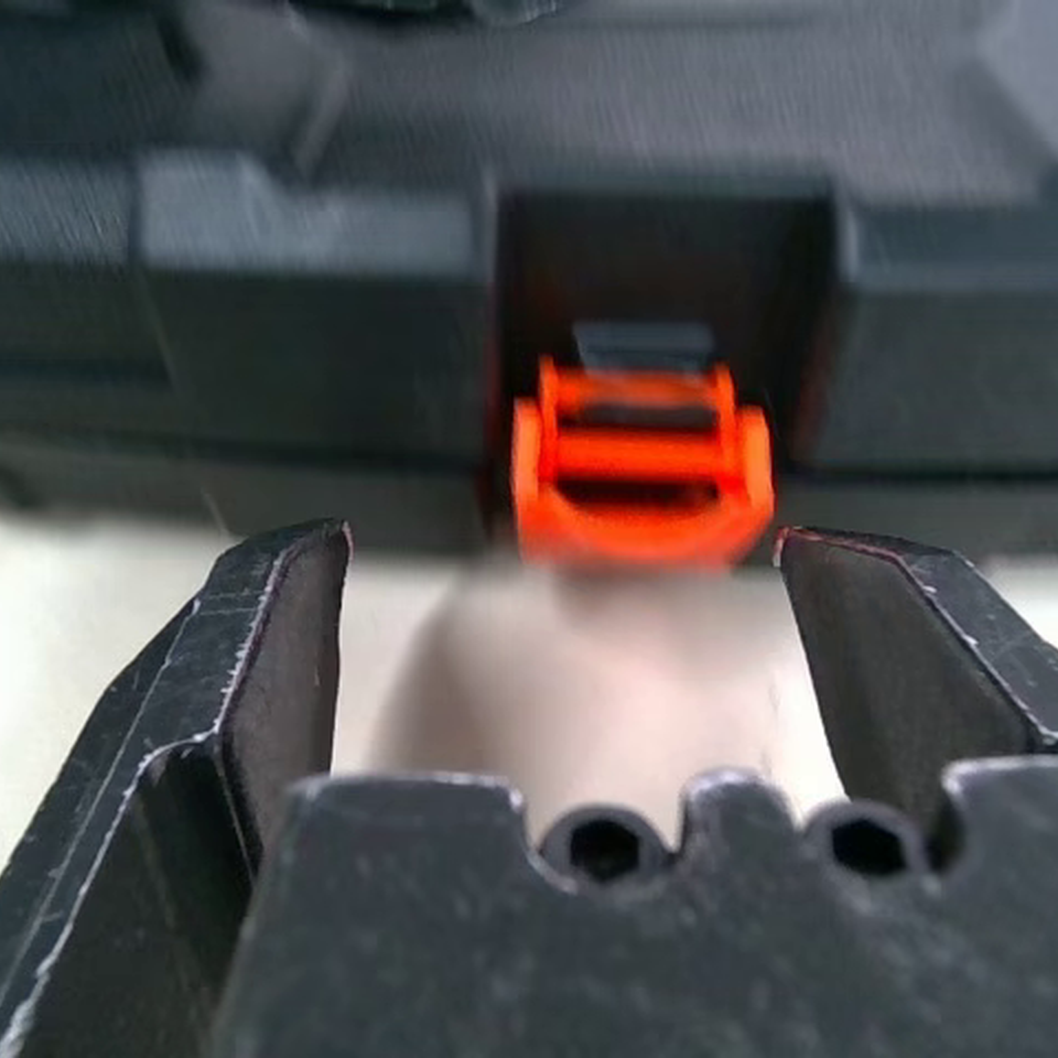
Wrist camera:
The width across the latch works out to 3 cm.
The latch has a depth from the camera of 10 cm.
